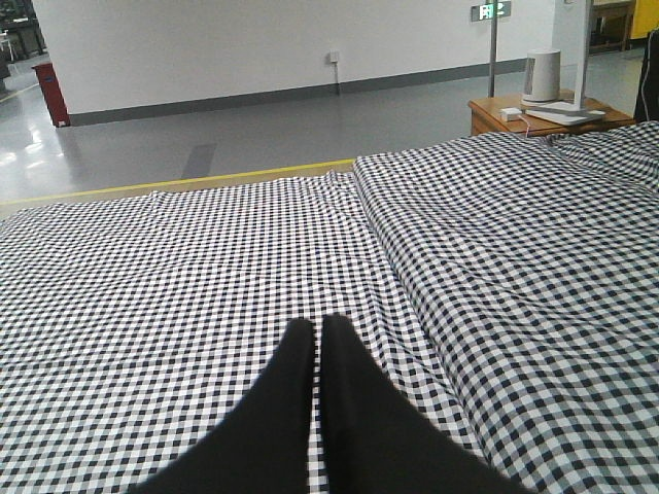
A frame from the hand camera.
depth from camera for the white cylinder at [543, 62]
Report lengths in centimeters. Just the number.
183
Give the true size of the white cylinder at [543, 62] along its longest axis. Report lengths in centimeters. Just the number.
18
